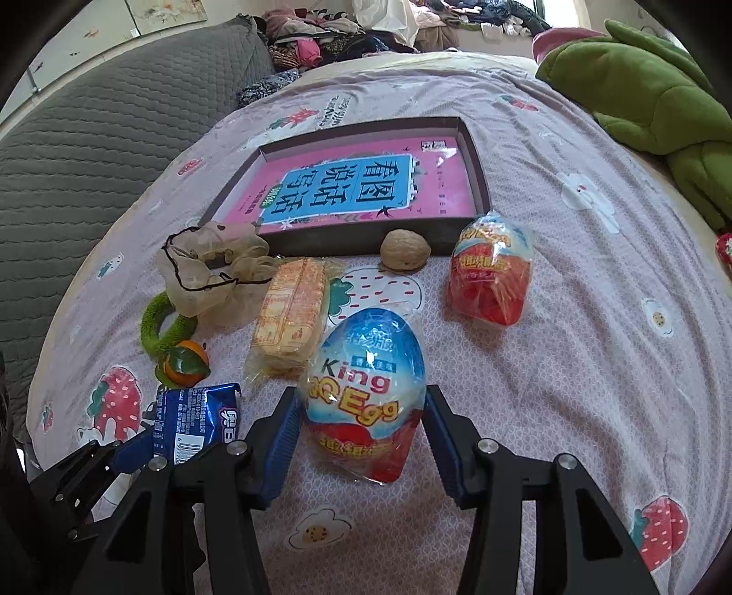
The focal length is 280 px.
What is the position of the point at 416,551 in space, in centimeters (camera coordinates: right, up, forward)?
(2.6, -11.4, 10.2)

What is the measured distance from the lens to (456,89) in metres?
0.400

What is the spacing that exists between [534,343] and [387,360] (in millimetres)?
105

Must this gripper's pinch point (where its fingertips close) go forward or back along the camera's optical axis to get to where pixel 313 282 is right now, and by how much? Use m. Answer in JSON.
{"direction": "forward", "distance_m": 0.047}

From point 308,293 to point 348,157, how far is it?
0.786 ft

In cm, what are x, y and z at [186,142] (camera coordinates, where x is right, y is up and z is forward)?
(-63.8, 64.3, 71.1)

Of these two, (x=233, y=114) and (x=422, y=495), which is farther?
(x=233, y=114)

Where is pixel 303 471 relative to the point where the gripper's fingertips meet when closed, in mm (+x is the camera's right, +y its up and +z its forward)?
(-33, -44, 3)

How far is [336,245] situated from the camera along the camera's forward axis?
0.713ft

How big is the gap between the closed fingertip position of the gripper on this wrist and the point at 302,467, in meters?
0.054

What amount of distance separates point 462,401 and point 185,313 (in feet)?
0.656

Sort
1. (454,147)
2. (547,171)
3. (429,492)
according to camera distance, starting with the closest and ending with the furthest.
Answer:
(429,492) → (547,171) → (454,147)

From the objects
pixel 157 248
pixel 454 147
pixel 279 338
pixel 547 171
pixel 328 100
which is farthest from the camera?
pixel 328 100

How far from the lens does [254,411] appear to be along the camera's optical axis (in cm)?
15.8

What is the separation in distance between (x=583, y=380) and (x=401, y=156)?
294 mm

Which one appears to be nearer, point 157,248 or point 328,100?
point 157,248

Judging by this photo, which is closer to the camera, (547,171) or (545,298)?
(545,298)

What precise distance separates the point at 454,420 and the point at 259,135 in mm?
603

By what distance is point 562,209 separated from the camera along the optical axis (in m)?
0.197

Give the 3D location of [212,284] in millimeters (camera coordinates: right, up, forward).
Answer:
(-110, 26, 182)

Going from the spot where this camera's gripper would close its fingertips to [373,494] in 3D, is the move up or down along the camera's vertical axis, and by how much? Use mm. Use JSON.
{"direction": "down", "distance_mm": 49}

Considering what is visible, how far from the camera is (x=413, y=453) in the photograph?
5.05 inches

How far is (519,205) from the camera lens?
213 mm

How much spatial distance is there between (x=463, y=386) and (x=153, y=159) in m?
1.026

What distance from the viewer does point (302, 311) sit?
16.2 centimetres

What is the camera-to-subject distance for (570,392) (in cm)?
12.3

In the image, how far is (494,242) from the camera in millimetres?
139
